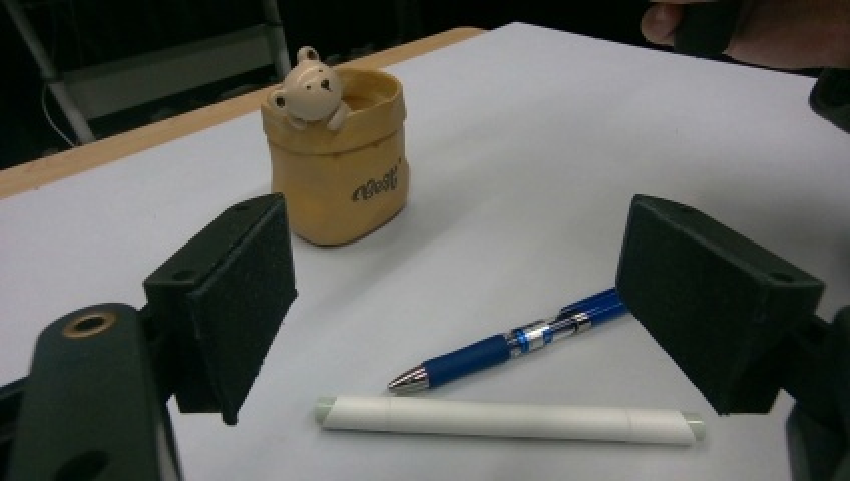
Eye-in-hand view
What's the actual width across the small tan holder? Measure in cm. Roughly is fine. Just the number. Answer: 7
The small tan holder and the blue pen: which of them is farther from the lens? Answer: small tan holder
